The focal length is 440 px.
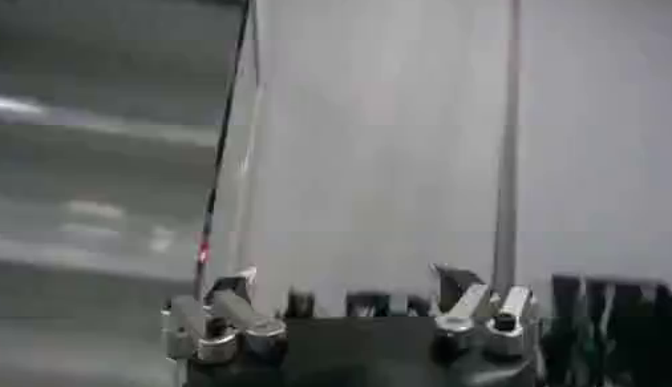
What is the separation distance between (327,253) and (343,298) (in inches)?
6.95

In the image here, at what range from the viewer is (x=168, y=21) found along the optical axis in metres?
1.257

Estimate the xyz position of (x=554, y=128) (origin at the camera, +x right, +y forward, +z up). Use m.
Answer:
(0.953, 1.909, 0.284)

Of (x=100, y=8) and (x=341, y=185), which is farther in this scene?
(x=341, y=185)

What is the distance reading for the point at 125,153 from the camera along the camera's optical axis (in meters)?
1.328

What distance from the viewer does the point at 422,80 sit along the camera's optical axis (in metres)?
1.863

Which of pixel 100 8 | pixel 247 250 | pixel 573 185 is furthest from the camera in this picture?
pixel 573 185

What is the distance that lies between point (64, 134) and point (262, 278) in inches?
30.39

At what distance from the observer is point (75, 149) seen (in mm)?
1351

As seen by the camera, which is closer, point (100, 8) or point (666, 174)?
point (100, 8)

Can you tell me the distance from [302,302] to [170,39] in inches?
35.20

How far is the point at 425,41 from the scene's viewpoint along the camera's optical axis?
74.56 inches

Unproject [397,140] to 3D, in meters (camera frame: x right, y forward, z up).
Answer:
(0.251, 1.801, 0.217)

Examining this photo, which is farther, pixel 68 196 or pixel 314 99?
pixel 314 99

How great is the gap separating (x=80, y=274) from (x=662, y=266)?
7.374ft

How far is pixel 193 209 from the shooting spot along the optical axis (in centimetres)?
145.7

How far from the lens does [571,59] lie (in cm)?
196.4

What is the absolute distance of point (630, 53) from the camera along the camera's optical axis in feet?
6.565

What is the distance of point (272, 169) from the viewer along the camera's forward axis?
1.678 metres

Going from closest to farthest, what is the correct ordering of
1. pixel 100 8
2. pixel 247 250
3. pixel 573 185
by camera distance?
pixel 100 8 → pixel 247 250 → pixel 573 185

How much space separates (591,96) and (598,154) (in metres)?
0.267

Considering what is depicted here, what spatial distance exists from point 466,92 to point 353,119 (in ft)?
1.692

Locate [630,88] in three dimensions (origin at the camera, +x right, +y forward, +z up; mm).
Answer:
(1337, 1975, 477)
